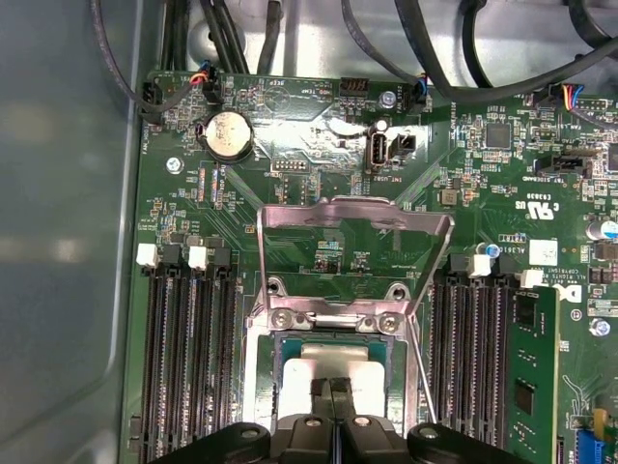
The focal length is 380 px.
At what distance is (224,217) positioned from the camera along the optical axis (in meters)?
0.172

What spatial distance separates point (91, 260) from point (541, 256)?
7.54 inches

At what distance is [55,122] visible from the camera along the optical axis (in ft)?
0.388

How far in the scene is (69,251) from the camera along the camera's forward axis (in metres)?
0.129

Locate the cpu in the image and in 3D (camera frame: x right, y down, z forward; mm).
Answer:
(334,363), at (11, 54, 162)

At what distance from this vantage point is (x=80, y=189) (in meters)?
0.134

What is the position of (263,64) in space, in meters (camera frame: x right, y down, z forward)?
(-0.022, -0.085, 0.187)

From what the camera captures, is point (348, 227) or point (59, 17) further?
point (348, 227)

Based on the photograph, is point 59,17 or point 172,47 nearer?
point 59,17

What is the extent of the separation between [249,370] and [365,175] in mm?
101

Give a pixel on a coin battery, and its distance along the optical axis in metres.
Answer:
[229, 133], 0.168 metres

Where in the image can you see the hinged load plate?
[358,204]

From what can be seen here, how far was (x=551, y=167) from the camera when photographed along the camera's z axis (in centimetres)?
16.9

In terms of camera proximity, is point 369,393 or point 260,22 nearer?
point 369,393

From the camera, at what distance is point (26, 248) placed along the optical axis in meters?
0.108

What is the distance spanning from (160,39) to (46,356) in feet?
0.502

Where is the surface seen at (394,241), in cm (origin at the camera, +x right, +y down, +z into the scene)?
(3.9, 0.2, 17.3)

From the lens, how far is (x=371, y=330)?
0.166 m

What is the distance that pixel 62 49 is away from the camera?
0.120 m

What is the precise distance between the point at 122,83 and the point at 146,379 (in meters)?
0.122
